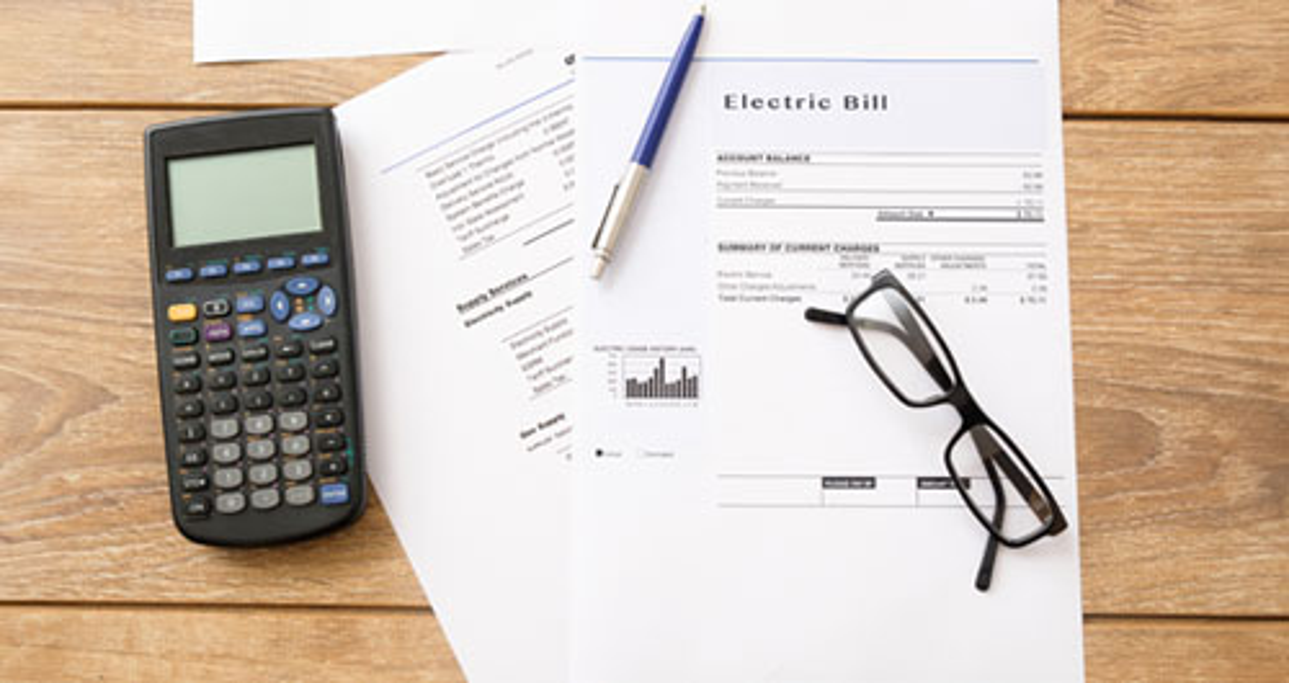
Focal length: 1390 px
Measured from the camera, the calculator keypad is 61 cm away.
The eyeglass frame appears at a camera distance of 60 cm.
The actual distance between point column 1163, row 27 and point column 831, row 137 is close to 16 cm.
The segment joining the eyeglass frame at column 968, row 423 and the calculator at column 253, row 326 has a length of 31 cm.
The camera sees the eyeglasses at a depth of 60 cm.
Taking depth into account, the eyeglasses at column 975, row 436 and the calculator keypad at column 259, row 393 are 31 cm apart.
